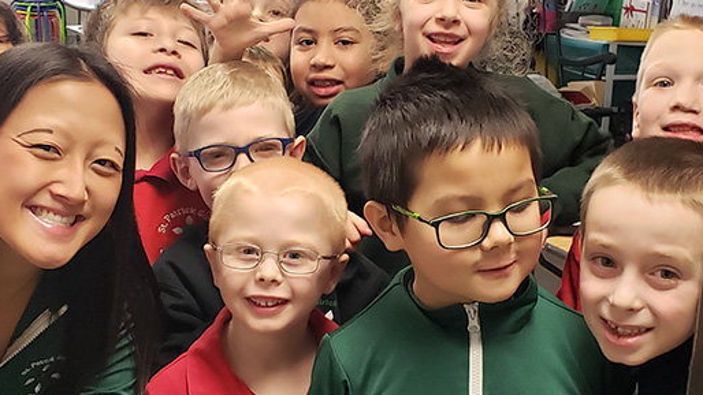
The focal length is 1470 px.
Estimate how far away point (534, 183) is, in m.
1.110
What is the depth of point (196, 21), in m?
1.250
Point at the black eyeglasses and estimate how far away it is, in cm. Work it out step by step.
Position in the image: (482, 220)
Edge pixels: (391, 209), (553, 212)
Apparent span = √((553 - 391)² + (212 - 209)²) = 162 px
True span ≈ 12.1 cm
Depth = focal length · true span / apparent span = 1470 · 12.1 / 162 = 109.8 cm
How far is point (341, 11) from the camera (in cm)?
147.3
